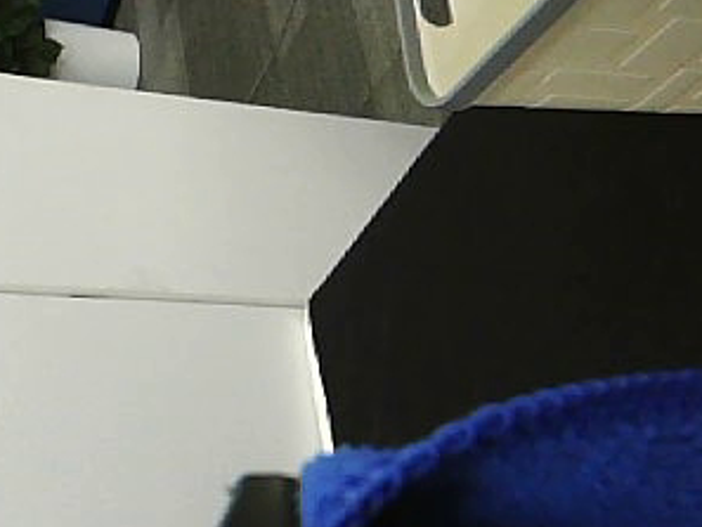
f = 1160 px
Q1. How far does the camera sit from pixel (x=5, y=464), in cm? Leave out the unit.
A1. 113.6

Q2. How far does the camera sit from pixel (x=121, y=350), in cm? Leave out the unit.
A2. 126.0

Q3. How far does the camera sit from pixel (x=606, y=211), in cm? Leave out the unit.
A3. 89.4

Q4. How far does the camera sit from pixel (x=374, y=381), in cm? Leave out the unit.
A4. 122.4

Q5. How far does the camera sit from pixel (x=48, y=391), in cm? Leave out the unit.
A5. 119.7

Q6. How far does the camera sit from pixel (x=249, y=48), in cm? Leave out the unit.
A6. 334.9

